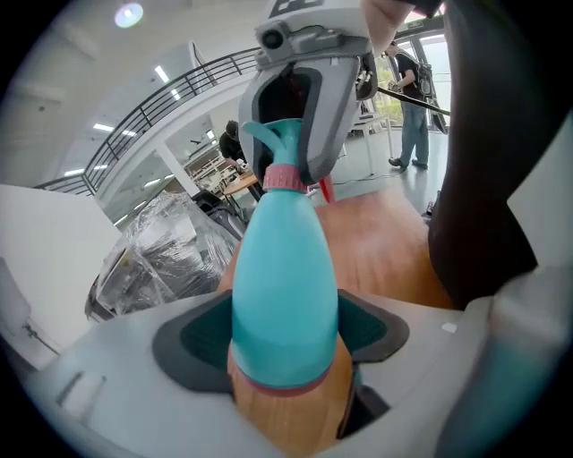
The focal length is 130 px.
The depth of the pink collar located at (285, 176) is 2.9 in.
The depth of the spot at (282, 131) is 3.0 in.
The depth of the spot at (324, 145) is 2.5 in.
The depth of the spot at (276, 130) is 3.0 in.
The depth of the spot at (278, 195) is 2.9 in.
The depth of the spot at (197, 271) is 17.9 in.
